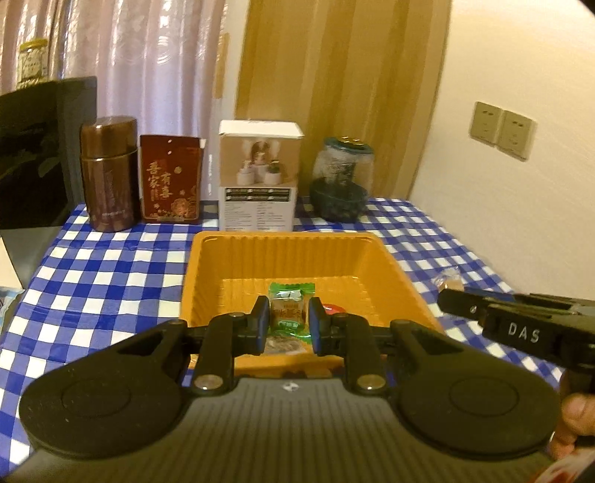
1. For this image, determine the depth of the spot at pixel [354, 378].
It's about 2.4 inches away.
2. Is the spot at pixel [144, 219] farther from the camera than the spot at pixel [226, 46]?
nope
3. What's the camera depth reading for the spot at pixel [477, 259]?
Looks like 20.7 inches.
